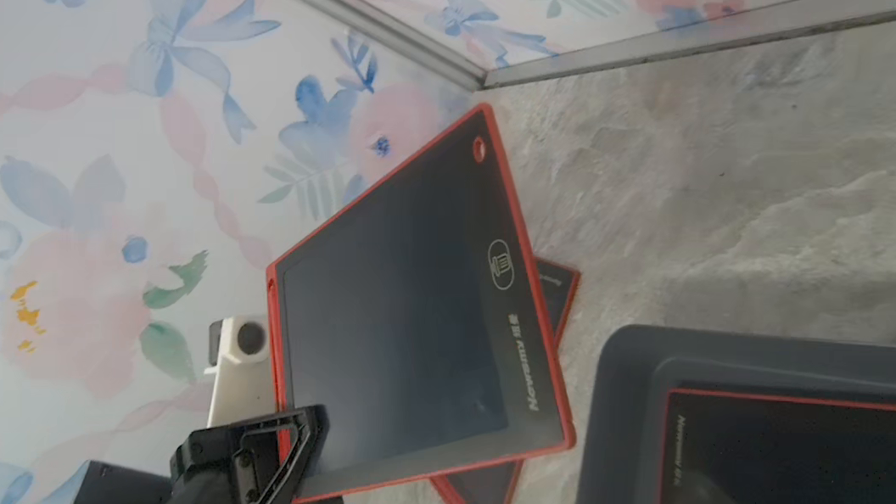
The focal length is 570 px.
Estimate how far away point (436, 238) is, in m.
0.292
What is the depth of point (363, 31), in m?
0.780
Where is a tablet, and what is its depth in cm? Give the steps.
Pixel: (404, 299)
Edges: (378, 182), (437, 474)
Size in the image = √((437 − 378)² + (474 − 182)²) = 298 px
Real size ≈ 14.6 cm
Depth = focal length × real size / size in the image = 570 × 14.6 / 298 = 27.9 cm
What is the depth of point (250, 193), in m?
0.733
